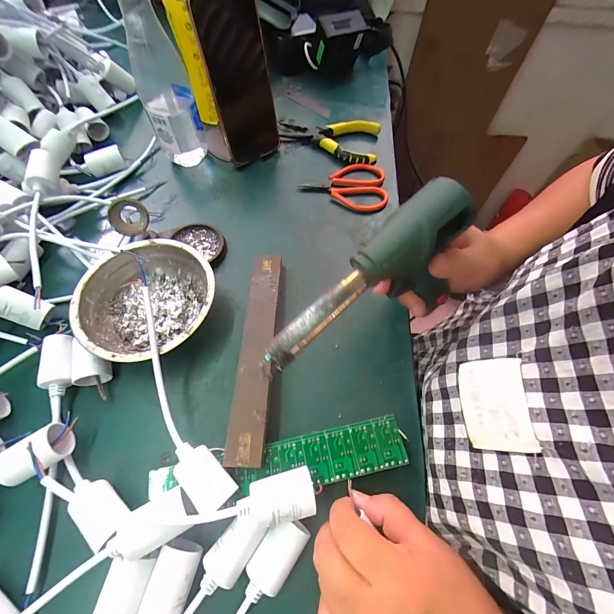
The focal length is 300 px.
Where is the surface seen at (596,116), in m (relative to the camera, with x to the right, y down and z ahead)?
(0.691, -0.456, 0.727)

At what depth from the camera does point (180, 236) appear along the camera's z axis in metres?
0.363

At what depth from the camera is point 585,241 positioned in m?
0.194

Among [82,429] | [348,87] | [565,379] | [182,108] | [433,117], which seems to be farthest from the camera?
[433,117]

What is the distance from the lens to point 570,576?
0.145 meters

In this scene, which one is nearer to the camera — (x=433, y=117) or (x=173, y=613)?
(x=173, y=613)

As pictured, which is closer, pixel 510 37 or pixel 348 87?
pixel 348 87

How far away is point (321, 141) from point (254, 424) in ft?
1.227

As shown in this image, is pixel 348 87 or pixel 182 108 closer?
pixel 182 108

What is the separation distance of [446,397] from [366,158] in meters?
0.317

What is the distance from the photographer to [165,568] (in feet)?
0.678

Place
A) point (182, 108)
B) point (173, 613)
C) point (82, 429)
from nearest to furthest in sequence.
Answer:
point (173, 613) → point (82, 429) → point (182, 108)

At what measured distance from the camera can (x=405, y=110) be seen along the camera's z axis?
67.6cm

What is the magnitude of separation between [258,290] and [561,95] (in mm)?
835

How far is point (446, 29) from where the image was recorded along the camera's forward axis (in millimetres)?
531

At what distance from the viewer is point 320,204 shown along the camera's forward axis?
0.395m

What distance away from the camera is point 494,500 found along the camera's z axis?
0.589 feet

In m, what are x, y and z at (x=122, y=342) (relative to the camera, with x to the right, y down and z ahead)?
(-0.179, 0.035, 0.295)

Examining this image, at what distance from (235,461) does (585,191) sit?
0.393m

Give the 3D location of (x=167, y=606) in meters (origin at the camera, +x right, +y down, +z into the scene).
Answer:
(-0.092, 0.197, 0.200)

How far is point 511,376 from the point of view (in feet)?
0.650

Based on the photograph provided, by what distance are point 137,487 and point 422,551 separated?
21.5cm

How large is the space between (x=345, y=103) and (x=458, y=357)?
41.9 centimetres
